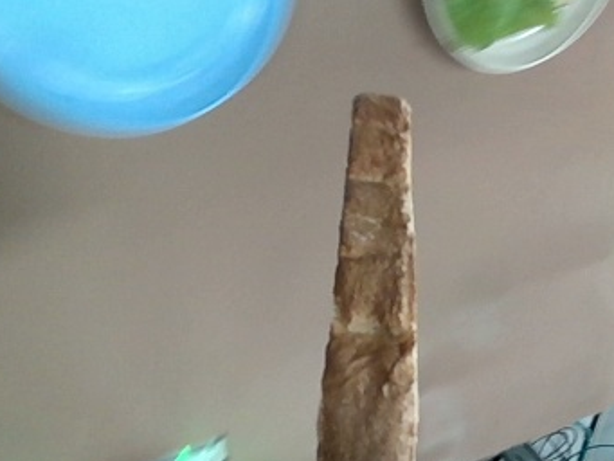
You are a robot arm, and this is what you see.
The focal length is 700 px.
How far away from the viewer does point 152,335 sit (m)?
0.606 m
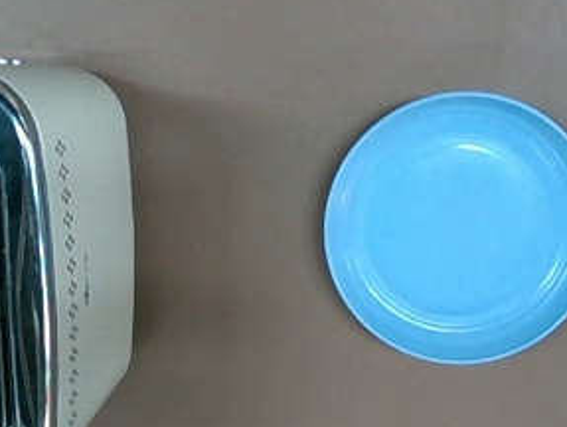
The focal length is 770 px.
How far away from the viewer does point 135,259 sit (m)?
0.586 m
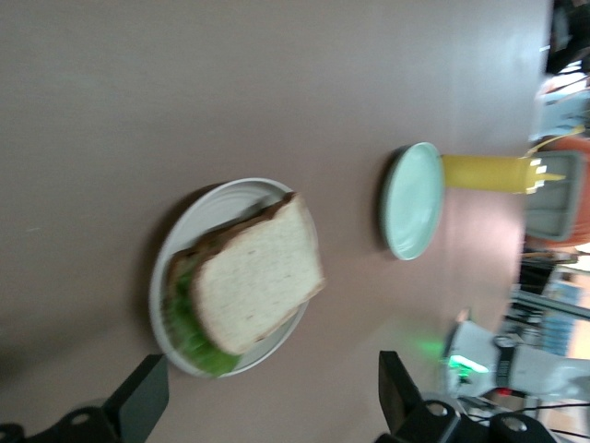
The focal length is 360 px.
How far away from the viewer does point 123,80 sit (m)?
0.265 m
